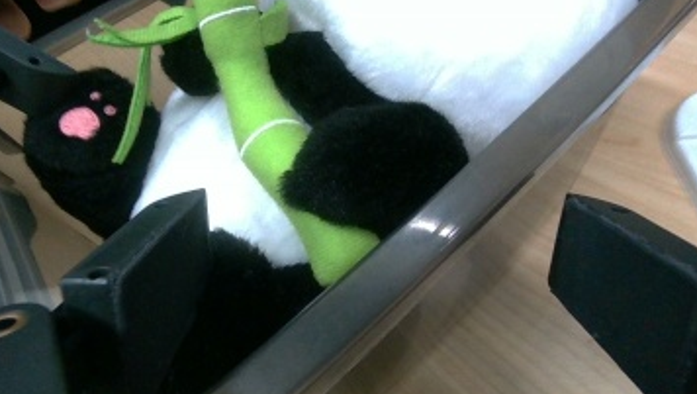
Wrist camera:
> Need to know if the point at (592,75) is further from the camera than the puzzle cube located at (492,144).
There isn't a puzzle cube in this view.
